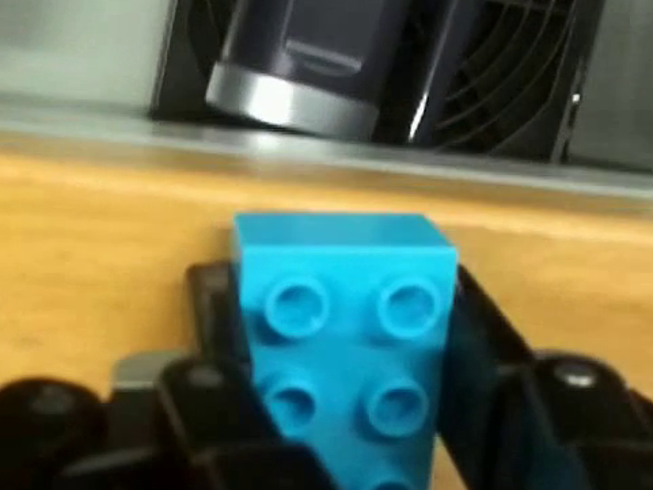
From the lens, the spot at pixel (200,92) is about 12.9 in away.
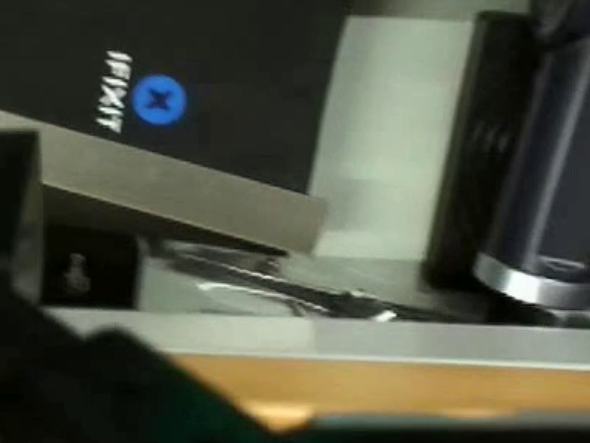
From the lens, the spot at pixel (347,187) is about 20.7 in away.
